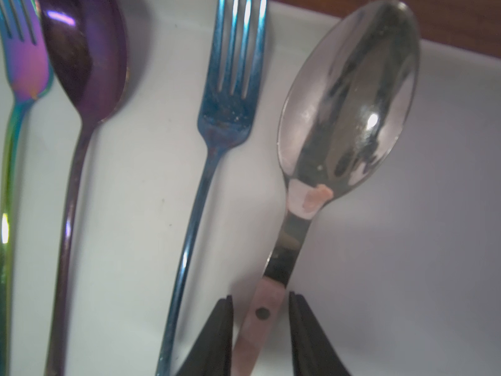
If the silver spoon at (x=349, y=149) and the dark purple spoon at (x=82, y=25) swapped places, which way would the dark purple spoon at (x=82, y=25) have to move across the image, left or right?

Right

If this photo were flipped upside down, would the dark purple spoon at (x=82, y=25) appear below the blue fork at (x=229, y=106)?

Yes

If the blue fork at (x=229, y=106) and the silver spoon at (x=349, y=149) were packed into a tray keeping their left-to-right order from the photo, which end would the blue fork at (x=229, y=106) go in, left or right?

Left

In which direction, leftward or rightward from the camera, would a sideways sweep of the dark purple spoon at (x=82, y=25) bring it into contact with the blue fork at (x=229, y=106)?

Rightward

